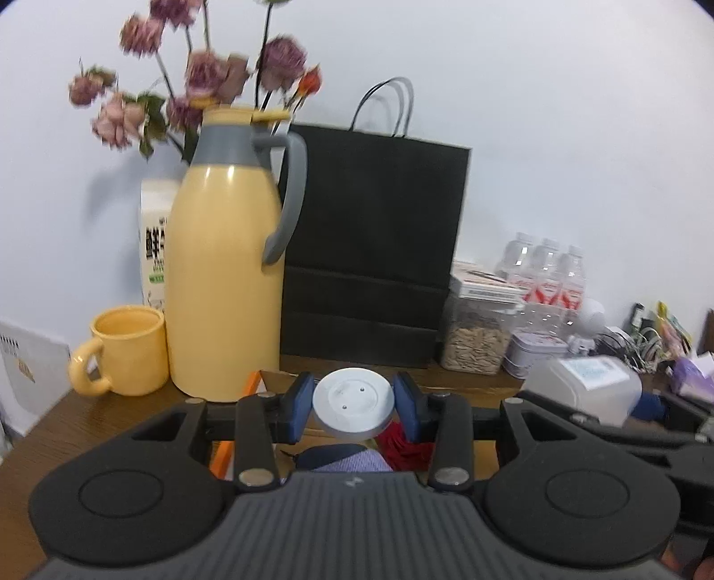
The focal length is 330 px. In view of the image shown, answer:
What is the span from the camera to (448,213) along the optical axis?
1.400 feet

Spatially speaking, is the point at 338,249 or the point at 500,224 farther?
the point at 500,224

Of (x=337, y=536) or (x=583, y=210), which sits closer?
(x=337, y=536)

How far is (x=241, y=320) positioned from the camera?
1.054 ft

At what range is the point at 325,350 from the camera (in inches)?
18.89

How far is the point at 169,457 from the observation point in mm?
59

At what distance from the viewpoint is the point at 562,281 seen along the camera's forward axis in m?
0.543

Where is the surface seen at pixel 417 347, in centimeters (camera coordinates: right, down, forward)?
(9.2, 7.3, 47.8)

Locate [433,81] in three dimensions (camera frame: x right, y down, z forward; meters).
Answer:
(0.135, -0.370, 0.472)

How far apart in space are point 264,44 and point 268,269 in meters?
0.271

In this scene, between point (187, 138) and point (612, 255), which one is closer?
point (187, 138)

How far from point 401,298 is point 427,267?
56mm

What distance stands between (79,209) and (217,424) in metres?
0.719

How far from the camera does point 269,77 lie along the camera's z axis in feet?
1.029

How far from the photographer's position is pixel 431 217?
0.431 meters

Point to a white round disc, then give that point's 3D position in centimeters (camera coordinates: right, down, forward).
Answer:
(352, 408), at (-0.1, 4.6, 13.2)

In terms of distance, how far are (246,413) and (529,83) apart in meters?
0.682

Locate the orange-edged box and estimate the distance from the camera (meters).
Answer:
(223, 458), 0.177 meters

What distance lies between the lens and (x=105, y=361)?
285 mm
